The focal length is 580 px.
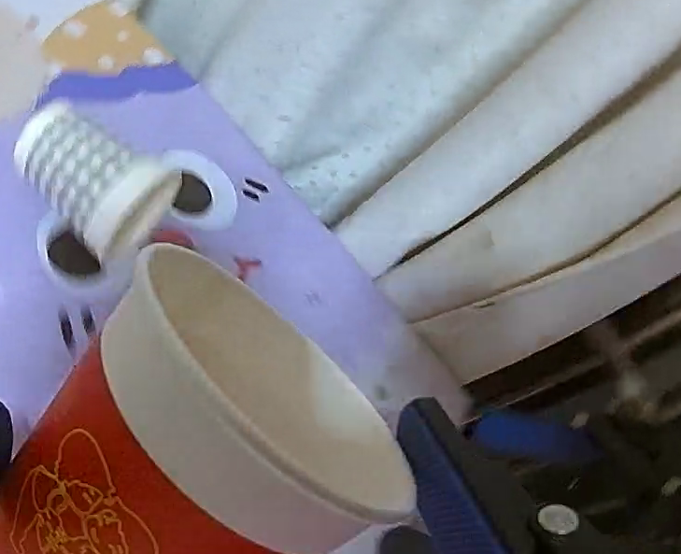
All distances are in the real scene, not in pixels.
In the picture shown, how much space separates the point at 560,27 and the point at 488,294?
0.696ft

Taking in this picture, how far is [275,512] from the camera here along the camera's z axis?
8.1 centimetres

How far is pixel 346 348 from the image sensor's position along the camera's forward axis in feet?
1.484

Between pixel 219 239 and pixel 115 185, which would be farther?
pixel 219 239

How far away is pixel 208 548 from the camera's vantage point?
84 mm

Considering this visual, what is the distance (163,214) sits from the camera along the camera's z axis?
39.8 cm

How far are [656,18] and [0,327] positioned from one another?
43.5 centimetres

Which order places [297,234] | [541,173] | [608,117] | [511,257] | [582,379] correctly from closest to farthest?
[608,117] < [541,173] < [511,257] < [297,234] < [582,379]

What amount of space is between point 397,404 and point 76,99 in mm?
352

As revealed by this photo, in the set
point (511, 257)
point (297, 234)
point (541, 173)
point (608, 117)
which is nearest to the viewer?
point (608, 117)

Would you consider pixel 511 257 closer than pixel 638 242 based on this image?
No

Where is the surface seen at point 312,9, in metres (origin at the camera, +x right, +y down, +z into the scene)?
(-0.014, -0.200, 0.401)

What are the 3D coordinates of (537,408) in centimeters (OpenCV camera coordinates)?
(26.3, 17.1, 71.1)

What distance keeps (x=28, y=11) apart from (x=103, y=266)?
25.4 centimetres

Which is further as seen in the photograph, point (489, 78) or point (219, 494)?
point (489, 78)

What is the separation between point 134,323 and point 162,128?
0.386 meters

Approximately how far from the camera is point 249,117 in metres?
0.480

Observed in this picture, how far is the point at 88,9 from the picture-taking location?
1.463ft

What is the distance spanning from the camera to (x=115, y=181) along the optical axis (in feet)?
1.007

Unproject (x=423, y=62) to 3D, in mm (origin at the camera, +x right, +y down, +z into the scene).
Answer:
(72, -168, 435)

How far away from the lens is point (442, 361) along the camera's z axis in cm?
52.0

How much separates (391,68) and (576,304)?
23.9cm

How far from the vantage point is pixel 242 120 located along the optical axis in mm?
486
